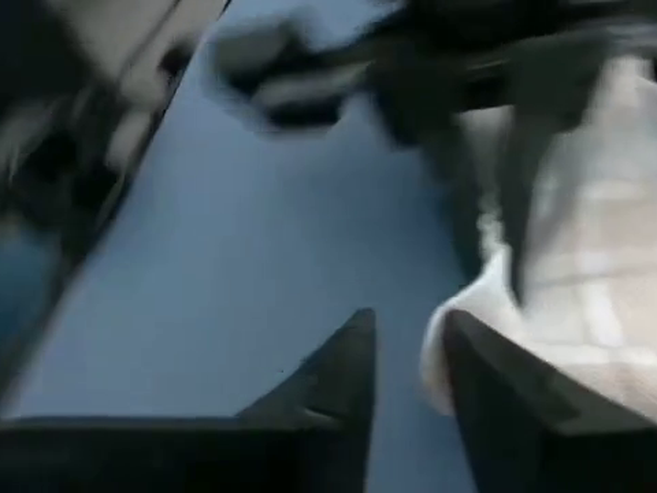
depth of the spot at pixel (x=349, y=193) (cm):
20
depth of the spot at pixel (x=107, y=300) (cm):
22
depth of the spot at pixel (x=520, y=448) (cm):
6
depth of the spot at pixel (x=278, y=121) (cm):
19
depth of the spot at pixel (x=409, y=299) (cm):
16
